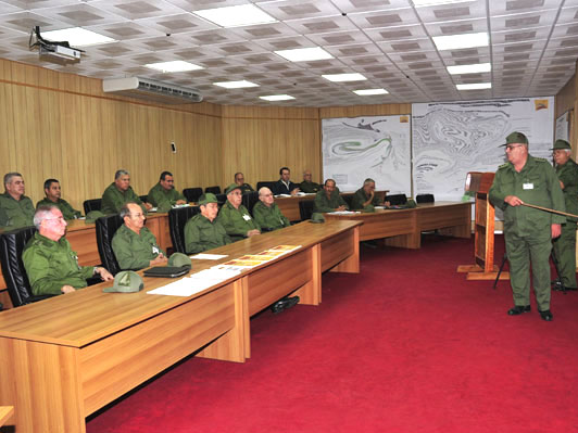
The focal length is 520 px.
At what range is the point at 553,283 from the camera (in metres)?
5.95

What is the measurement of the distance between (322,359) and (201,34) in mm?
4125

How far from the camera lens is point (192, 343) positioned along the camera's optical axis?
3271 millimetres

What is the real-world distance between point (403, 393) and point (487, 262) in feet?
12.2

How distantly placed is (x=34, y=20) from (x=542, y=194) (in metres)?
5.42

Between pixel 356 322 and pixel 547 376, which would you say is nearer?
pixel 547 376

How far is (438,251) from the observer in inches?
348

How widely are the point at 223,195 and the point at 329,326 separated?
4716 mm

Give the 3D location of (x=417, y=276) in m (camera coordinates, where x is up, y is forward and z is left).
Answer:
(-0.80, 6.91, -1.72)

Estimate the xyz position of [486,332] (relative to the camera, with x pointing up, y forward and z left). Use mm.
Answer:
(-1005, 4461, -1706)

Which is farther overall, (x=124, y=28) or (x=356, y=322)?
(x=124, y=28)

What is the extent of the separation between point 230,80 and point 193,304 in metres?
6.83

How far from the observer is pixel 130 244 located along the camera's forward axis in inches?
172

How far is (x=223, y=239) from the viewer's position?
5.54m

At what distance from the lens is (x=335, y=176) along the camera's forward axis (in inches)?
551

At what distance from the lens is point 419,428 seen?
2.85m

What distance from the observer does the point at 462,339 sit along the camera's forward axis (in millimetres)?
4318

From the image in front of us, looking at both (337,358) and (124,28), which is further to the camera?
(124,28)

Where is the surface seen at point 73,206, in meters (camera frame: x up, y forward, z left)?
(0.17, 8.85, 3.64)

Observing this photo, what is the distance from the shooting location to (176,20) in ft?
18.3

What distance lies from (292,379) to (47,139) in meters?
6.53

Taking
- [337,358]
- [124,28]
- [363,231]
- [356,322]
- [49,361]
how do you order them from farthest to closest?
[363,231] → [124,28] → [356,322] → [337,358] → [49,361]

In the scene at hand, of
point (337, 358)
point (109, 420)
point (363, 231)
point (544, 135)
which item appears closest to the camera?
point (109, 420)
